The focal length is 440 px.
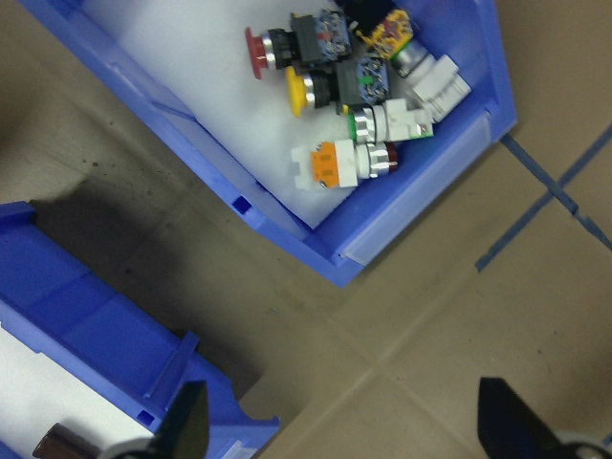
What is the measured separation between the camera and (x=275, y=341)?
0.419m

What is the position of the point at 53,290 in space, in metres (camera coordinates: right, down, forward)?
(-0.189, 0.045, 0.325)

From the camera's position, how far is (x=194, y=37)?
354 millimetres

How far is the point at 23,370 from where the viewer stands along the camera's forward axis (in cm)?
38.7

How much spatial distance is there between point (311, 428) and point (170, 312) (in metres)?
0.179

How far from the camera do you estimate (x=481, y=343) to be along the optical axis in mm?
426

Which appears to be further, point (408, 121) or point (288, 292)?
point (288, 292)

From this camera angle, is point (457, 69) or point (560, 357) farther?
point (560, 357)

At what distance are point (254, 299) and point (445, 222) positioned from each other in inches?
7.46

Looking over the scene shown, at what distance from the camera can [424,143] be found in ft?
1.125

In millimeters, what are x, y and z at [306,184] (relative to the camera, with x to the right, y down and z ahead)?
(-3, -38, 380)

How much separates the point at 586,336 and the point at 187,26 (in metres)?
0.459

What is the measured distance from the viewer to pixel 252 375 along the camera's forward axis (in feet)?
1.391

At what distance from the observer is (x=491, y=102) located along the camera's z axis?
1.016 feet

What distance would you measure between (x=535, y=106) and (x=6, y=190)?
1.554 ft

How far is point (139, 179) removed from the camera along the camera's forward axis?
39.1 centimetres

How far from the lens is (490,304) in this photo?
1.377 ft

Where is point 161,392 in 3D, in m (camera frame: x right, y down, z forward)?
(-0.104, 0.114, 0.308)

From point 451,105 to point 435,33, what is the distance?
2.05 inches

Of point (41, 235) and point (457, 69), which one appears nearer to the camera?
point (457, 69)

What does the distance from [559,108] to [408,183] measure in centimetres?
17.9
